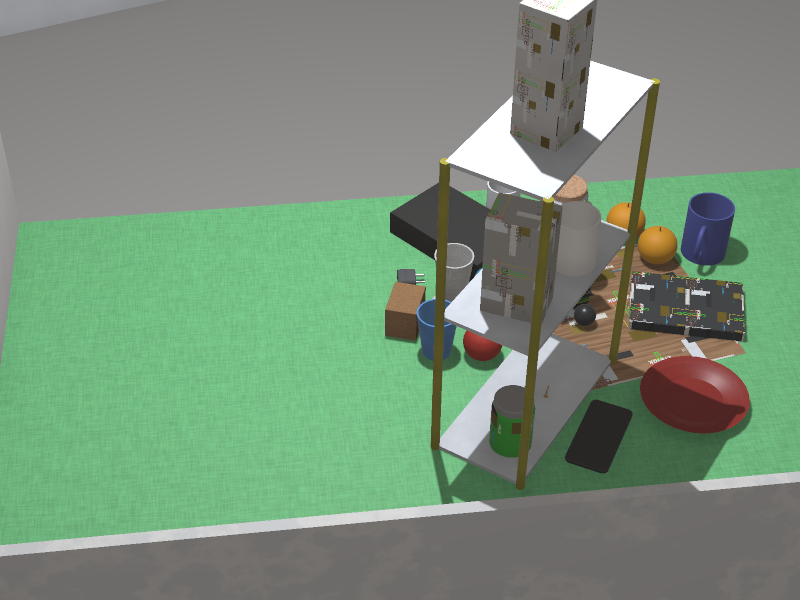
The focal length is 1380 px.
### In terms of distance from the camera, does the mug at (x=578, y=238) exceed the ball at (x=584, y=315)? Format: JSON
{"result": false}

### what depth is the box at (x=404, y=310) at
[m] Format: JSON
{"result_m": 2.41}

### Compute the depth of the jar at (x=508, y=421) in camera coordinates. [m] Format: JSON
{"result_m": 2.17}

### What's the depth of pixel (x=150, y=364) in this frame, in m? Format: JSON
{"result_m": 2.39}

